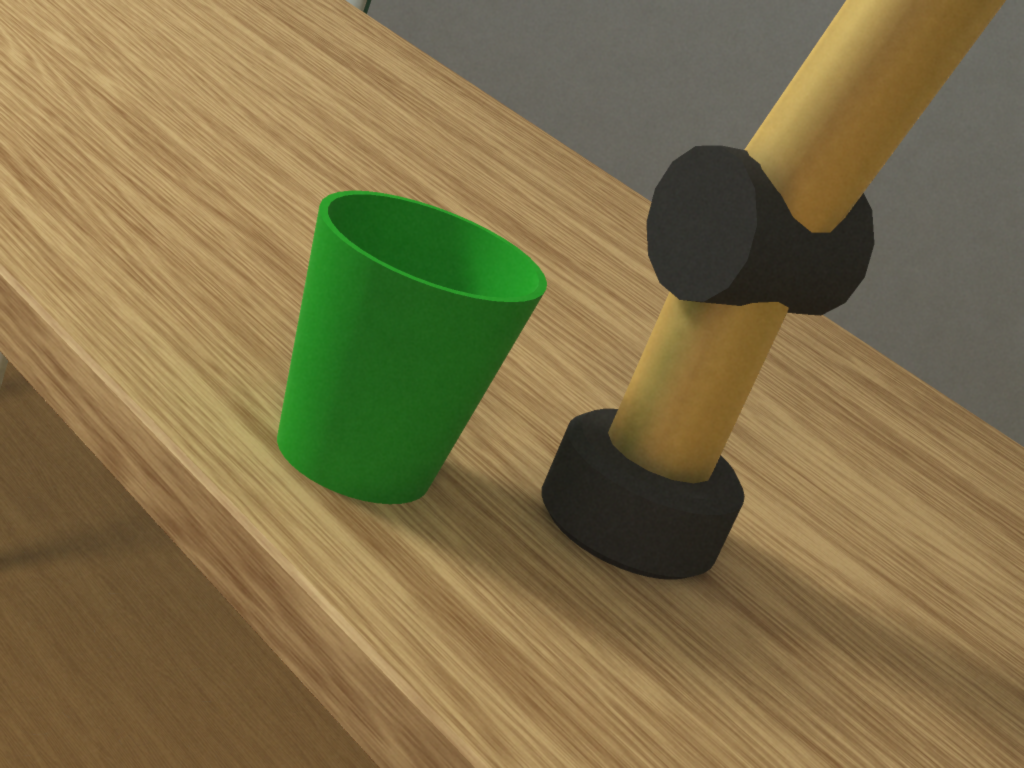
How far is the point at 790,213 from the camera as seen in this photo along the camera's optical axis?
569 millimetres

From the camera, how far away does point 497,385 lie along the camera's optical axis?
72.5 centimetres

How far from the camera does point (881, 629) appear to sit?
64.8 cm

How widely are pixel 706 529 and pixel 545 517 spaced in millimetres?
61

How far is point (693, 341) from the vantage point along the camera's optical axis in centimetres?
59.4

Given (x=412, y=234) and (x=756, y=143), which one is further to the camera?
(x=412, y=234)

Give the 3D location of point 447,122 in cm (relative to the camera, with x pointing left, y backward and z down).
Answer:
(4.1, -107.7, -16.5)

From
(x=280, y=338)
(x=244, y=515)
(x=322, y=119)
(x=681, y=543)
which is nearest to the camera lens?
(x=244, y=515)

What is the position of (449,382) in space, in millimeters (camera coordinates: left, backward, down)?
(21, -569, -1)

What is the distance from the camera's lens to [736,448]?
29.92 inches

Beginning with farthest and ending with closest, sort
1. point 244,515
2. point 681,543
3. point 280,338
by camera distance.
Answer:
1. point 280,338
2. point 681,543
3. point 244,515

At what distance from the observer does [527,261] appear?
603mm

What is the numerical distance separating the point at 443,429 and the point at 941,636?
0.22 meters

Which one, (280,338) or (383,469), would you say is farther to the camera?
(280,338)

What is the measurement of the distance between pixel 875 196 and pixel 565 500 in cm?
311.0

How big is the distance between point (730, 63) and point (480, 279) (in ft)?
10.36

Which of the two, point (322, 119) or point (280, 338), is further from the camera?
point (322, 119)

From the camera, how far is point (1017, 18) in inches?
134.24

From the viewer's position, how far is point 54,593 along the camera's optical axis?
2.01 metres

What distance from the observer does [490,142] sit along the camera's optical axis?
1.07 meters

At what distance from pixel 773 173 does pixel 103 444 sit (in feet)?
0.83

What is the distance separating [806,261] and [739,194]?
0.03 metres

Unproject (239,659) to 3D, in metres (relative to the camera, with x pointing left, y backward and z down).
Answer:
(0.324, -2.023, 0.327)
